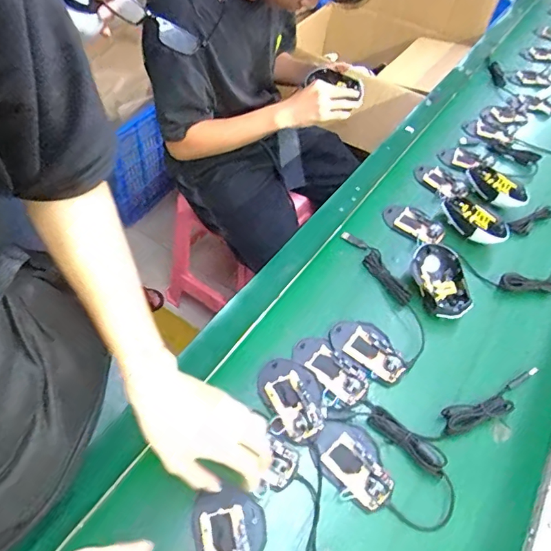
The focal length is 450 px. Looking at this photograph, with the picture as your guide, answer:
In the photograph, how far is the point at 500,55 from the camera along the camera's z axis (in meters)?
1.209

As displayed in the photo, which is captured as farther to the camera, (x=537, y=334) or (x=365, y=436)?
(x=537, y=334)

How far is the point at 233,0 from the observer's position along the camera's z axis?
0.840 m

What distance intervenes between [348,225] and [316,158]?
42.8 cm

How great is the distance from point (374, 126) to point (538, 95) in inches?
14.94

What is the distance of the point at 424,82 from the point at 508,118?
0.548m

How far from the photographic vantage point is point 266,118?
925mm

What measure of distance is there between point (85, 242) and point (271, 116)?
0.627 metres

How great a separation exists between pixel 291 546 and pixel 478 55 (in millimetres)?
1257

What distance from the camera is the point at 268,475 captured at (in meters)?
0.504

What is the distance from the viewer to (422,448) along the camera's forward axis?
0.525 metres

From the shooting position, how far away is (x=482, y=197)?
0.815 metres

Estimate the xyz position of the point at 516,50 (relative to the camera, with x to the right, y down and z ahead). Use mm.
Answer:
(642, -599, 1209)

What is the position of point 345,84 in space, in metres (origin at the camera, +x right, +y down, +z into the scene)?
(0.144, -0.396, 0.940)

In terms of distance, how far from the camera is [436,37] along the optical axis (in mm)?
1363

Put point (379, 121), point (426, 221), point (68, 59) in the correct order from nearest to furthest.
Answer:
point (68, 59) < point (426, 221) < point (379, 121)

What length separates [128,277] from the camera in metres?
0.412

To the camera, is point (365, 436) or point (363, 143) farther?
point (363, 143)

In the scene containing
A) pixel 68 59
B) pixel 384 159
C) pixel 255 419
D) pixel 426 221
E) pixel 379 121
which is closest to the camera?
pixel 68 59

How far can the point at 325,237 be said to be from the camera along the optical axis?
0.753 m

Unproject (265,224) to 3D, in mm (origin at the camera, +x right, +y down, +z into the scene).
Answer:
(-21, -108, 963)

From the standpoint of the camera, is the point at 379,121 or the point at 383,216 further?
the point at 379,121

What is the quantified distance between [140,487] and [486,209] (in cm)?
68.4
